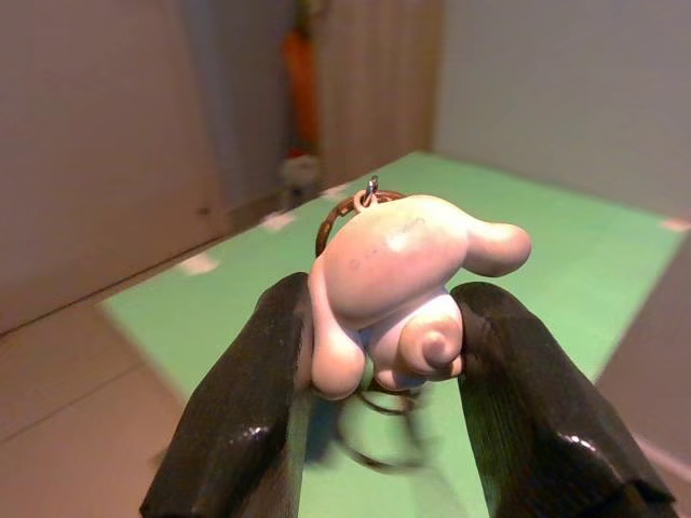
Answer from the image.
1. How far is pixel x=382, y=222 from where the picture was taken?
8.6 cm
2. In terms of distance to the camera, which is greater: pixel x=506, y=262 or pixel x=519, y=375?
pixel x=506, y=262
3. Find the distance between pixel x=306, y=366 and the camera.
7.6 cm
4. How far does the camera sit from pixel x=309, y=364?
7.9 cm
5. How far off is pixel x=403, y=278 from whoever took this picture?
8.2 cm
